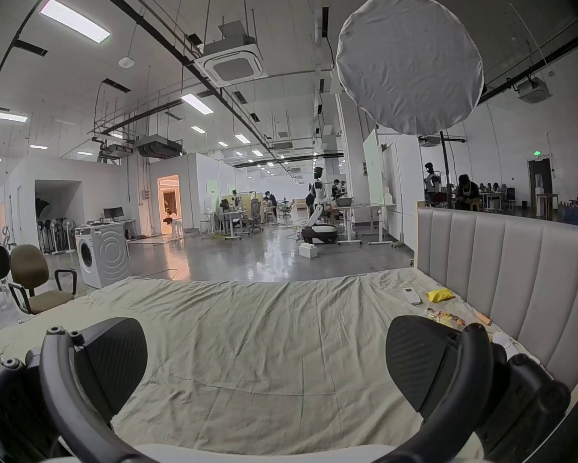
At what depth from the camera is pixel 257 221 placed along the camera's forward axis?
6.912 m

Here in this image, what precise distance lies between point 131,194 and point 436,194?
357.03 inches

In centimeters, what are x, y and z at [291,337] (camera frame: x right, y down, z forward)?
(1.5, 35.8, 66.7)

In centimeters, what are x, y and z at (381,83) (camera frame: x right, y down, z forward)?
(54.4, -80.6, 94.0)

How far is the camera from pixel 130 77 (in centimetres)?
398.6

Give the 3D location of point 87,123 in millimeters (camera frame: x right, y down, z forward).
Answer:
(-7622, -4049, 4862)

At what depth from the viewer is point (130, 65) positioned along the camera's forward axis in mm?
1931

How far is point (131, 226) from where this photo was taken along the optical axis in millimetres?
6397

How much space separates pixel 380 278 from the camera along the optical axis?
3.576 feet

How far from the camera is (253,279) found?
270.8 centimetres

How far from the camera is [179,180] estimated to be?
697.8 cm

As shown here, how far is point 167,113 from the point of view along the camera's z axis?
628.8 centimetres

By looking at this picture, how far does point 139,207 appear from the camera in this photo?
6.476m

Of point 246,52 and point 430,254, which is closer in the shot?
point 430,254

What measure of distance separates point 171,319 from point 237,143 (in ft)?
26.289

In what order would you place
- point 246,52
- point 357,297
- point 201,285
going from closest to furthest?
1. point 357,297
2. point 201,285
3. point 246,52

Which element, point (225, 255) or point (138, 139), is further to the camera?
point (138, 139)

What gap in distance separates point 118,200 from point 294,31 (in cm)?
801.0

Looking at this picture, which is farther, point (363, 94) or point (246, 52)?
point (246, 52)

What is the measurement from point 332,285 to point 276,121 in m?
8.457

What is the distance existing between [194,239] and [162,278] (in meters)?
3.428

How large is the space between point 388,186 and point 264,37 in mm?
4762

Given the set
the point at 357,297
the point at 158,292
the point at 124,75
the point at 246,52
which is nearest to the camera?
the point at 357,297
